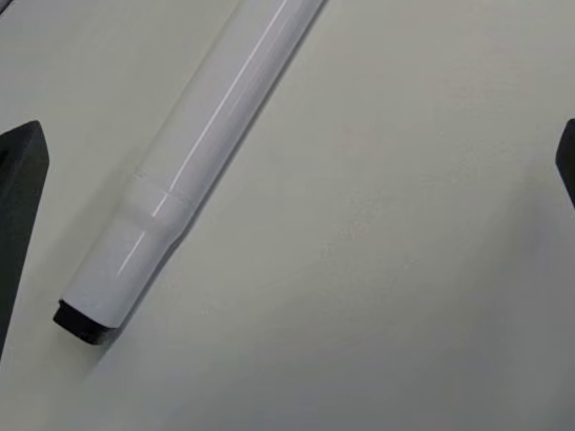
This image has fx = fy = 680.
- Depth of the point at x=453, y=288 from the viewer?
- 6.3 in
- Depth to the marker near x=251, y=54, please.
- 6.2 in
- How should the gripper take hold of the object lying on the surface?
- It should close gently across the narrow sides of the object, as a rounded body may roll.
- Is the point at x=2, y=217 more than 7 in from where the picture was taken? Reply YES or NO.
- NO
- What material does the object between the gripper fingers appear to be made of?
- It appears to be made of smooth, glossy plastic.
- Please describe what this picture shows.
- A white, pen-like cylinder with a black end lies diagonally on a plain pale surface, with dark gripper fingers visible at the left and right edges.
